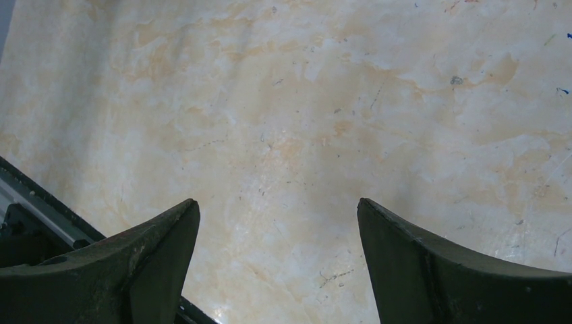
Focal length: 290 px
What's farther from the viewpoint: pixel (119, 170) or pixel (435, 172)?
That would be pixel (119, 170).
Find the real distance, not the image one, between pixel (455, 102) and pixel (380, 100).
Just about 5.1 centimetres.
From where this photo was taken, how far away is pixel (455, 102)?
20.2 centimetres.
